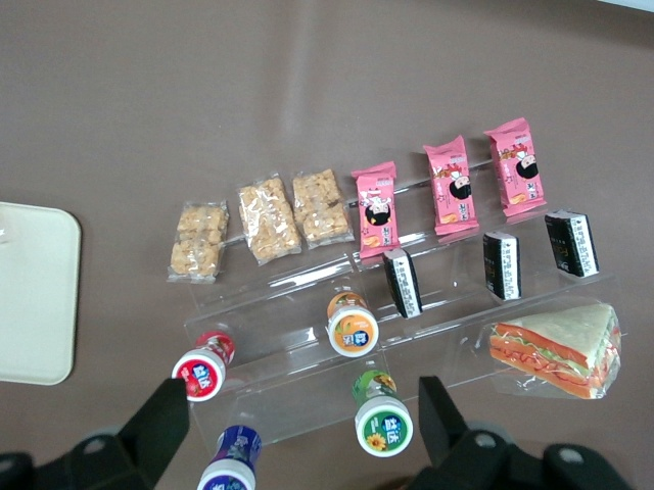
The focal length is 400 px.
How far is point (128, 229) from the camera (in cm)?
57.2
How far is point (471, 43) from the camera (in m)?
0.559
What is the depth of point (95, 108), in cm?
55.1
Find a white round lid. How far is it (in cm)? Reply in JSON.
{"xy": [200, 366], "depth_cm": 42.4}
